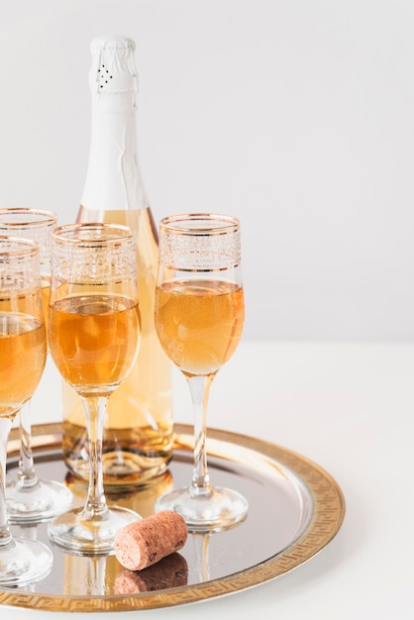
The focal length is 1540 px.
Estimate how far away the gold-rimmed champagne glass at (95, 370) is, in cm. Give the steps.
Edges: (93, 224), (93, 554)
True size ≈ 19.4 cm
Size in pixels = 554 − 224 = 330 px
Distance = focal length × true size / size in pixels = 1540 × 19.4 / 330 = 90.5 cm
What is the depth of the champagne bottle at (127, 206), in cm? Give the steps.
Edges: (119, 36), (116, 486)
True size ≈ 30.9 cm
Size in pixels = √((119 − 116)² + (486 − 36)²) = 450 px
Distance = focal length × true size / size in pixels = 1540 × 30.9 / 450 = 105.7 cm
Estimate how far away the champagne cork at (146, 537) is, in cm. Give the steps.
Edges: (116, 558), (186, 523)
True size ≈ 4.6 cm
Size in pixels = √((186 − 116)² + (558 − 523)²) = 78 px
Distance = focal length × true size / size in pixels = 1540 × 4.6 / 78 = 90.8 cm
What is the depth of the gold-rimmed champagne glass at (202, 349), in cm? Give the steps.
Edges: (200, 213), (204, 531)
True size ≈ 19.7 cm
Size in pixels = √((204 − 200)² + (531 − 213)²) = 318 px
Distance = focal length × true size / size in pixels = 1540 × 19.7 / 318 = 95.4 cm
